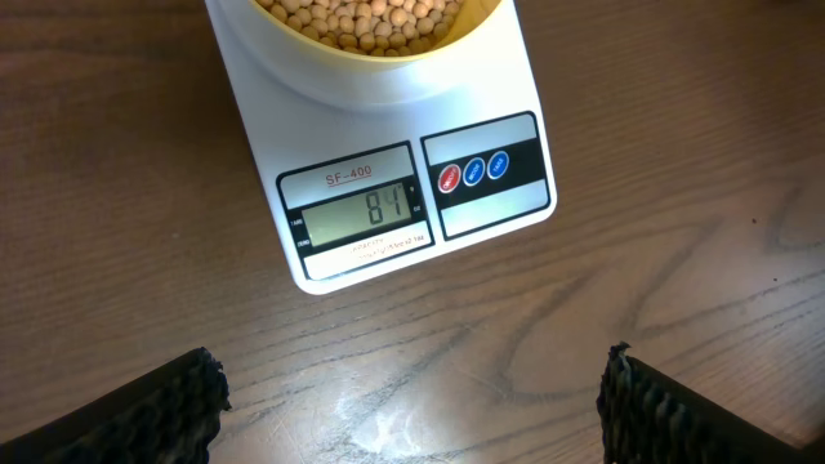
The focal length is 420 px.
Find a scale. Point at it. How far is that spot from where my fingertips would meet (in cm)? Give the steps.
Where the fingertips would meet: at (412, 380), depth ≈ 9.5 cm
Scale: at (405, 179), depth ≈ 21.2 cm
Ahead = object depth − fingertip depth = 21.2 − 9.5 = 11.7 cm
Right of the fingertips ≈ -0.5 cm
Down from the fingertips ≈ -6.0 cm
Total distance = √(ahead² + right² + down²) = √(11.7² + (-0.5)² + (-6.0)²) = 13.2 cm
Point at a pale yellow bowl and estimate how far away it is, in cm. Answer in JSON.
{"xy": [365, 66], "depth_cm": 15.8}
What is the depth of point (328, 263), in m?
0.205
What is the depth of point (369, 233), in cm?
21.0
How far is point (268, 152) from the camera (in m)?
0.192
